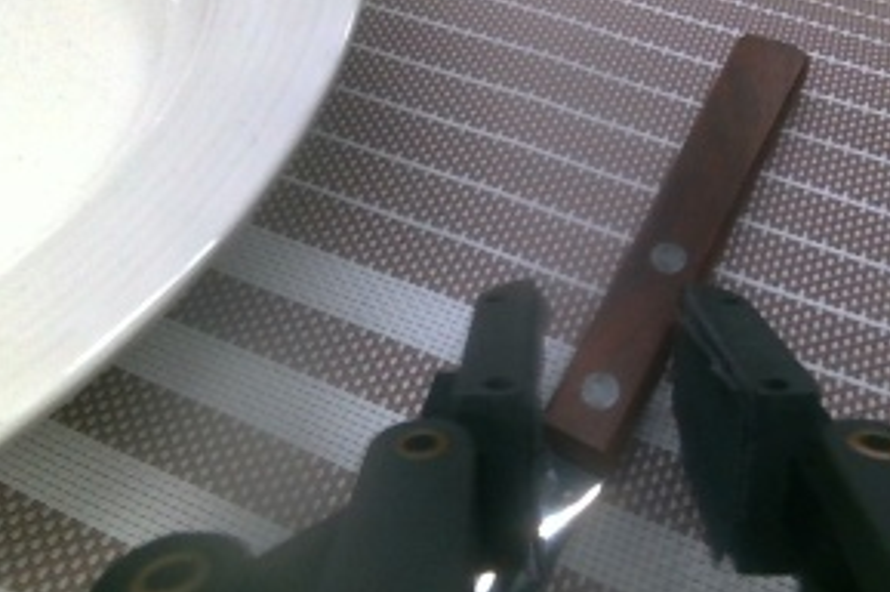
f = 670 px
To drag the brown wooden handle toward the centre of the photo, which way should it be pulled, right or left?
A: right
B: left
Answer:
B
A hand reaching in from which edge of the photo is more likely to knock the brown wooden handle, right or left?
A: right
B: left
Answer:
A
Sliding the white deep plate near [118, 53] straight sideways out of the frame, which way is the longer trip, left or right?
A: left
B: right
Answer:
B
